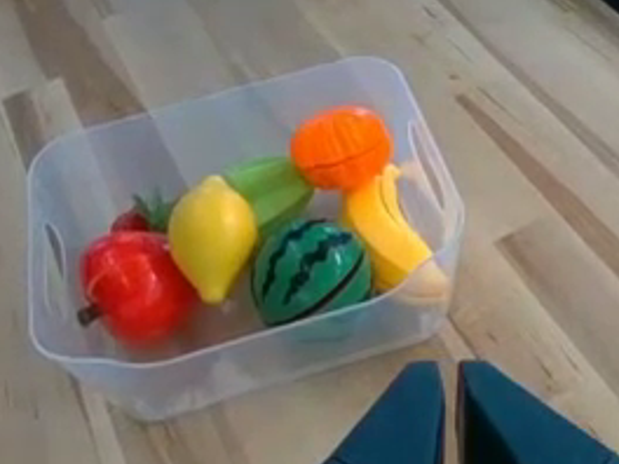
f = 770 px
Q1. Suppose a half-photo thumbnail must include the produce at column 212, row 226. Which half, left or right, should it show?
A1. Left

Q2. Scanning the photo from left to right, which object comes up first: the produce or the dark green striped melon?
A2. The produce

